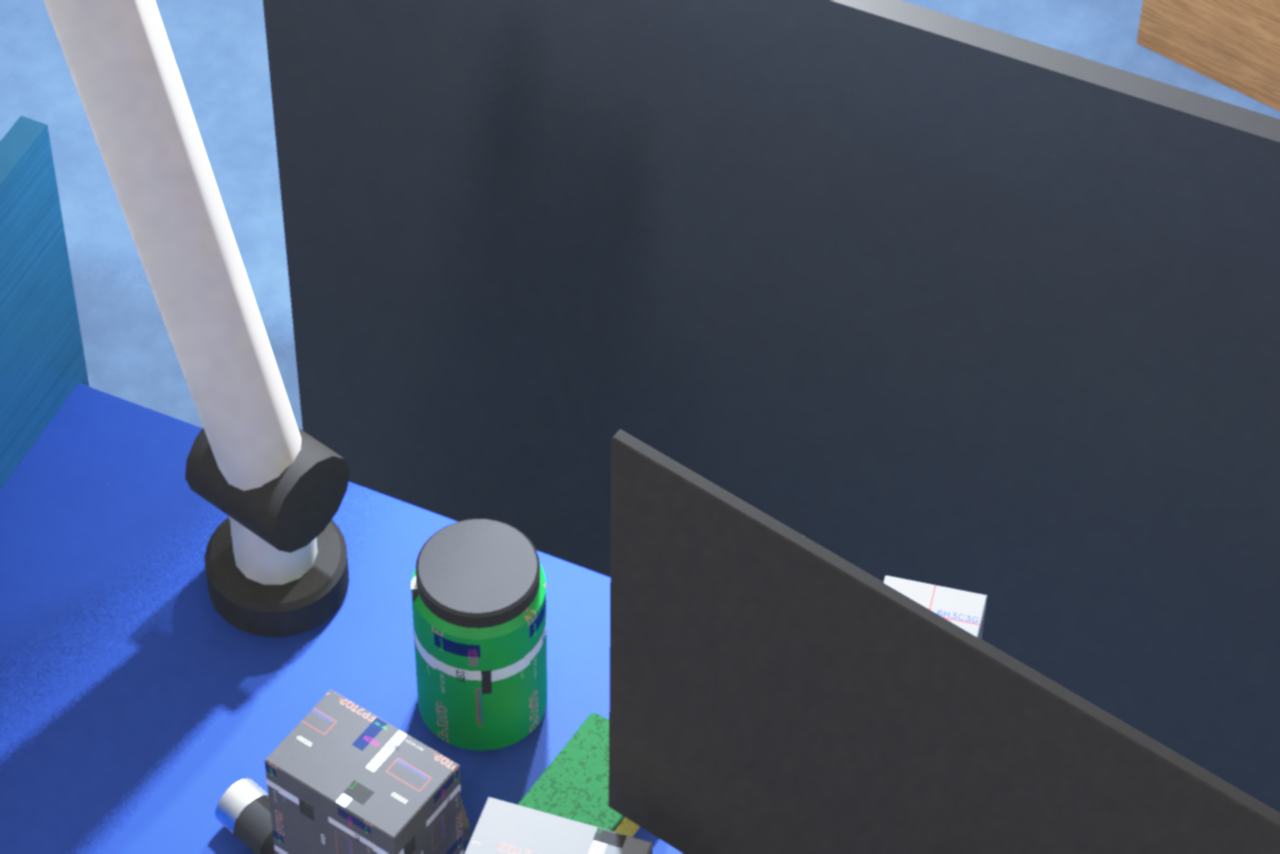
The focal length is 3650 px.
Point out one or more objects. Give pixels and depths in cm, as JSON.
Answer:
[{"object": "jar", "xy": [480, 634], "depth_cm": 225.4}]

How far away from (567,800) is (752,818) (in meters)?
0.220

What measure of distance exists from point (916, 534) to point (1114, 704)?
212mm

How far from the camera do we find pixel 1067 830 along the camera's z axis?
74.46 inches

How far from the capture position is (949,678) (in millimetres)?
1870

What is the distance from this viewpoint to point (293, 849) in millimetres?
2213

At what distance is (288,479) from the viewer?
2.304 metres

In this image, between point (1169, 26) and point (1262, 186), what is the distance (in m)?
1.362

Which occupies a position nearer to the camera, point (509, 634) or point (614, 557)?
point (614, 557)

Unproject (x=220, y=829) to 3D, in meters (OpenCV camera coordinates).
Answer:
(-0.265, 0.255, 2.311)

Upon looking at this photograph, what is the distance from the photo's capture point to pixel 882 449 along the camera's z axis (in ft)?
9.012

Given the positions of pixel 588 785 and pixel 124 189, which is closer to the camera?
pixel 124 189

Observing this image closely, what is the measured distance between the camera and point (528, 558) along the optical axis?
89.36 inches

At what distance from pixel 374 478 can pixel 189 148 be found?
1045 mm

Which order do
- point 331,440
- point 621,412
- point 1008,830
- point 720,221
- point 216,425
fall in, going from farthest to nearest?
point 331,440 > point 621,412 > point 720,221 > point 216,425 > point 1008,830

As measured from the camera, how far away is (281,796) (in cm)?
217.5

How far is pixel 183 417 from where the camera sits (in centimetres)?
342.8

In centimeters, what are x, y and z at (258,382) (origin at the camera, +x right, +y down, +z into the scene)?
(-23.2, -2.7, 222.5)
